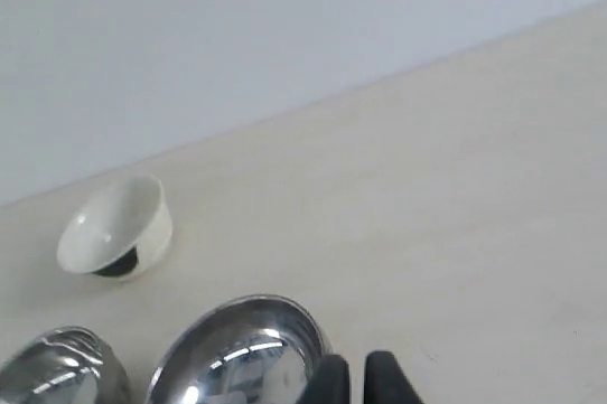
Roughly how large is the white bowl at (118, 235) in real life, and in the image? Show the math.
True span ≈ 12.0 cm
Opposite edges: (58, 246), (170, 218)
Apparent span = sqrt((170 - 58)^2 + (246 - 218)^2) = 115 px
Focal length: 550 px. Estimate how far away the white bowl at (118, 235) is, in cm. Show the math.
Depth = focal length * true span / apparent span = 550 * 12.0 / 115 = 57.4 cm
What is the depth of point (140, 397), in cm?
47.4
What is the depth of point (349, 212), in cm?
51.5
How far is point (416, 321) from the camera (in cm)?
41.4
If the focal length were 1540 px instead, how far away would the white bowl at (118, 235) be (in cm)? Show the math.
Depth = focal length * true span / apparent span = 1540 * 12.0 / 115 = 160.7 cm
